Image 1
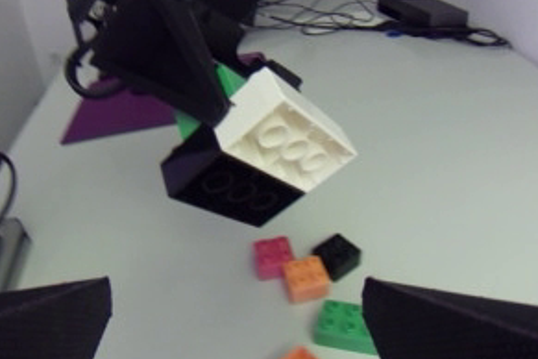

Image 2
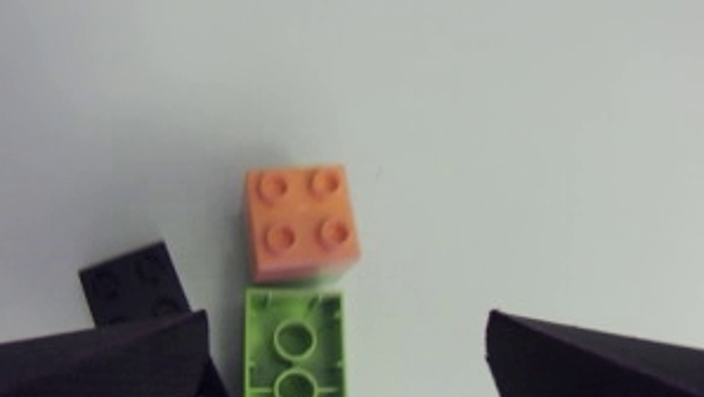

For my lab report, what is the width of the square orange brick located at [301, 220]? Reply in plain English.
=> roughly 3.2 cm
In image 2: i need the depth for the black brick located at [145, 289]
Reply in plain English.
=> Looks like 15.9 cm.
